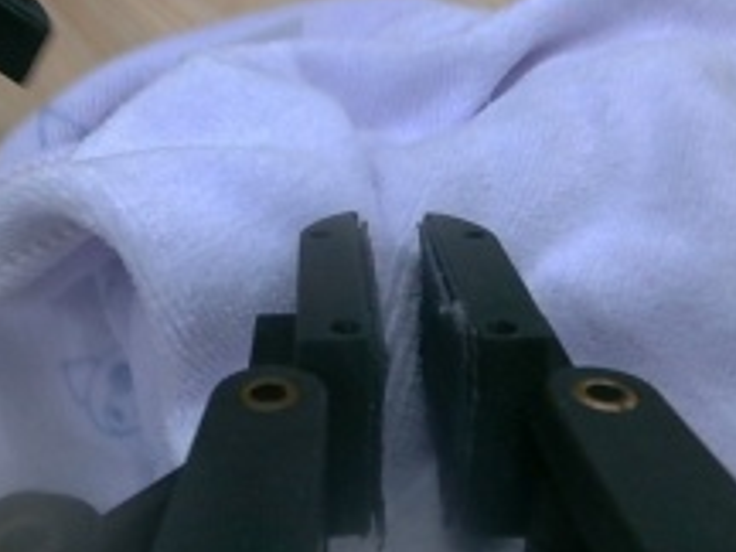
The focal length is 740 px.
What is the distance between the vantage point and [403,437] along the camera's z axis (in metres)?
0.105

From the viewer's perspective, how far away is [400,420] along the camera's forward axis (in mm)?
106

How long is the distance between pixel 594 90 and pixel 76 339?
12.2cm

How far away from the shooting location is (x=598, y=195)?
0.456 ft

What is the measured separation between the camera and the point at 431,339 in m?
0.099

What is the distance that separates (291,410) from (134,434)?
9.8cm

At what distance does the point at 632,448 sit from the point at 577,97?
0.111m

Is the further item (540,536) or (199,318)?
(199,318)

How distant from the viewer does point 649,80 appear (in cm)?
15.7

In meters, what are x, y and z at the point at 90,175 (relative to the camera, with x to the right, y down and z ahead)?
(-0.044, -0.016, 0.113)

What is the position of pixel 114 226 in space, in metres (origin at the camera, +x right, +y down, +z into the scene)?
(-0.037, -0.007, 0.107)

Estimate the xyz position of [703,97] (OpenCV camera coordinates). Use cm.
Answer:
(6.8, -3.7, 15.3)

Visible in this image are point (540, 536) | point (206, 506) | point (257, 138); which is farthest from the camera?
point (257, 138)

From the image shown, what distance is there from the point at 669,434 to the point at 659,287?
60 millimetres

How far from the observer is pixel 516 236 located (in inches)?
5.32

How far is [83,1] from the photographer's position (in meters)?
0.277

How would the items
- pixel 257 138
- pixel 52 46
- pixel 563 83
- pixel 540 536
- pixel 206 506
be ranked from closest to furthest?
pixel 206 506
pixel 540 536
pixel 257 138
pixel 563 83
pixel 52 46

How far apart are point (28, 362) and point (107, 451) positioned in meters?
0.024

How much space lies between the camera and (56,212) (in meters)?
0.118

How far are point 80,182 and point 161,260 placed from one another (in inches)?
0.84

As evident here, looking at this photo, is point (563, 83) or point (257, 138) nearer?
point (257, 138)

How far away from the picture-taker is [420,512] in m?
0.103
